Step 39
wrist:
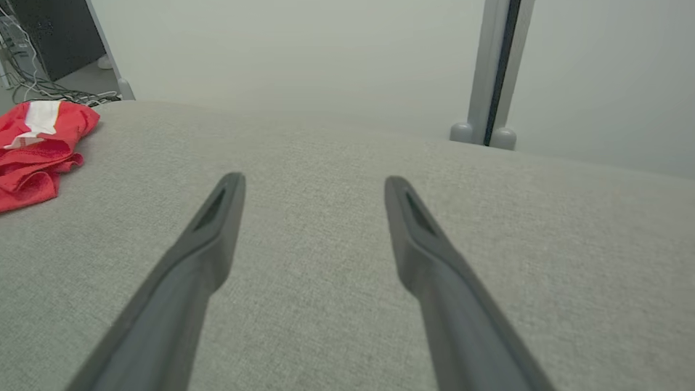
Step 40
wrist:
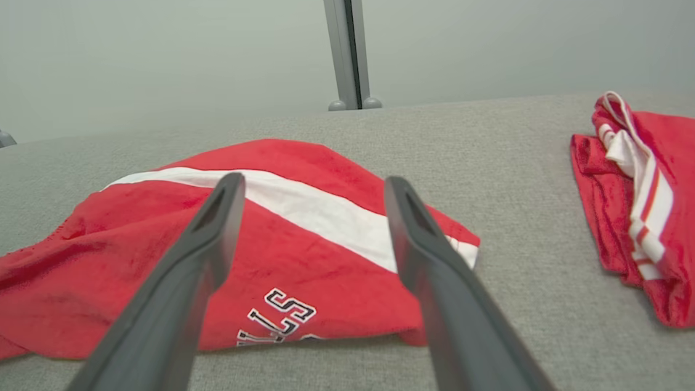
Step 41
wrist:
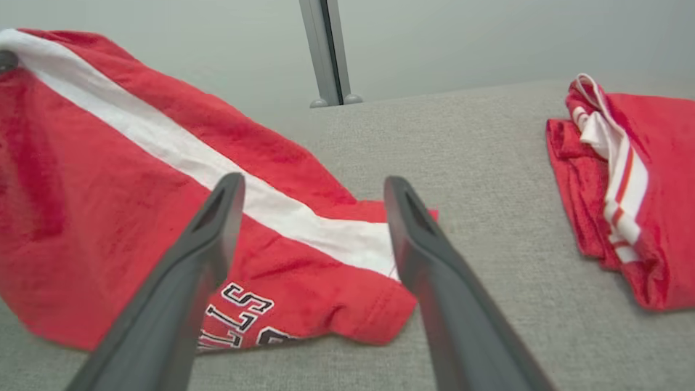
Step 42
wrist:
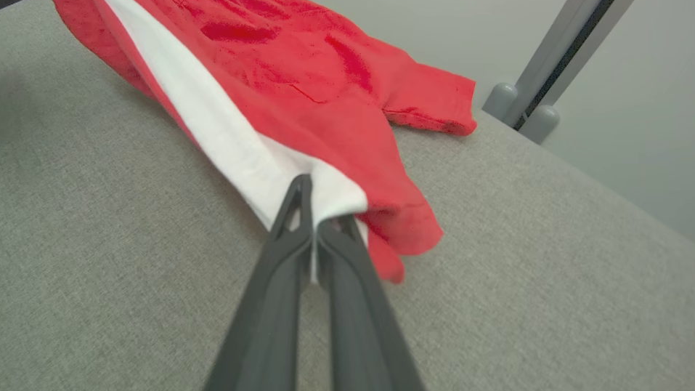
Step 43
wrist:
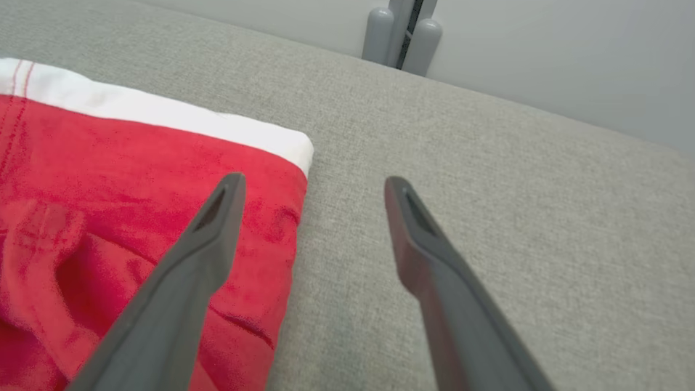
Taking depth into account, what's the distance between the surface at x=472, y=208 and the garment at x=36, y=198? 21.7 cm.
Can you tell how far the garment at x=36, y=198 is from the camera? 13.8 cm.
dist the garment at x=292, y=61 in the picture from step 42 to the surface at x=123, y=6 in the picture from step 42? 13.7 cm.
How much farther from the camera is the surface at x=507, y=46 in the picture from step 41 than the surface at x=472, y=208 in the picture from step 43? 40.8 cm.
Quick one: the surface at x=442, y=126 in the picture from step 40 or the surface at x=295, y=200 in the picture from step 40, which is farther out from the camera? The surface at x=442, y=126 in the picture from step 40.
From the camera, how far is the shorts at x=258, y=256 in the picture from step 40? 19.8 cm.
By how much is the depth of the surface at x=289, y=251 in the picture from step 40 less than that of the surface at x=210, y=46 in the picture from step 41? 45.2 cm.
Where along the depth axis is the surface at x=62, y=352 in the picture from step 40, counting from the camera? 20.6 cm.
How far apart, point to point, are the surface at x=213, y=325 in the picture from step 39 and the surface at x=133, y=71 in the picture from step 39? 102.1 cm.
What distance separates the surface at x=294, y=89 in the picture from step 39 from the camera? 77.2 cm.
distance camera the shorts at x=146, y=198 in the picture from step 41 21.5 cm.
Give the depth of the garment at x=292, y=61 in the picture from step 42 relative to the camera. 30.4 cm.
